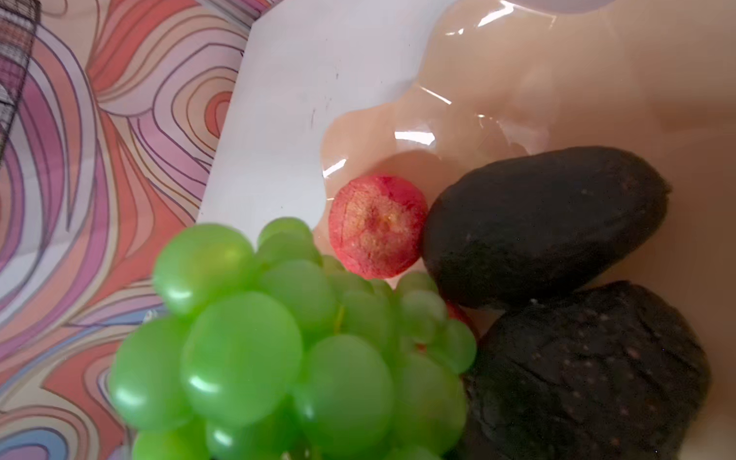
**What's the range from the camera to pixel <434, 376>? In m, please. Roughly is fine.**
about 0.08 meters

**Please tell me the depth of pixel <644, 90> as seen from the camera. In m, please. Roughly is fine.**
about 0.12 meters

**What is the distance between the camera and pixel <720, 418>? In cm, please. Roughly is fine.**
about 11 centimeters

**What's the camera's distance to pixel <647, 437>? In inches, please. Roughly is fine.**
about 4 inches

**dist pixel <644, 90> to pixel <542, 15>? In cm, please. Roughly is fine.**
about 5 centimeters

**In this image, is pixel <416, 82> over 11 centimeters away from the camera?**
yes

